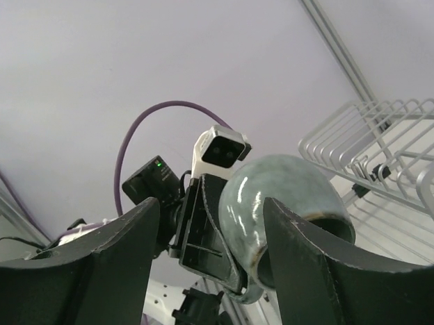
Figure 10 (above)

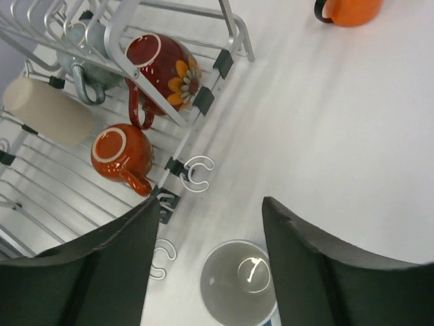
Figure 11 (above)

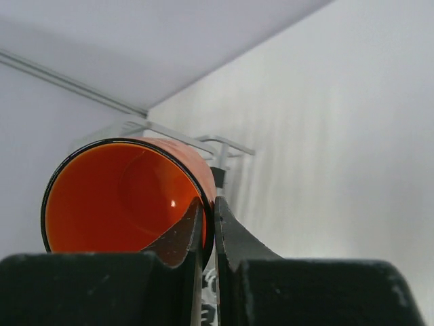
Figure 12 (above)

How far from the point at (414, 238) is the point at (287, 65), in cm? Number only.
33.6
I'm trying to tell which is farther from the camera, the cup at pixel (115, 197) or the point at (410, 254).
point at (410, 254)
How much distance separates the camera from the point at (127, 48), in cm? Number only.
64.0
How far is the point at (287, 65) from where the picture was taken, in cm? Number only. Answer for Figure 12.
47.4
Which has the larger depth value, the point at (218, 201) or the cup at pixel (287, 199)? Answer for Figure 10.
point at (218, 201)
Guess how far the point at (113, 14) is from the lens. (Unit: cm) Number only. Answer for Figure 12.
54.3
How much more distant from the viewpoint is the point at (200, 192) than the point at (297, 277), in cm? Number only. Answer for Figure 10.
19.5
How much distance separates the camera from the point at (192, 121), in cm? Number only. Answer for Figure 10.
78.9
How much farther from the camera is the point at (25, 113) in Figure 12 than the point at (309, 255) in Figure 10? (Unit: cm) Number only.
67.2
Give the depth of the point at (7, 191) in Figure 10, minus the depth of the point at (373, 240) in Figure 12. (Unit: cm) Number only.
42.6
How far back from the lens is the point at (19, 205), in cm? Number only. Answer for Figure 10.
72.7
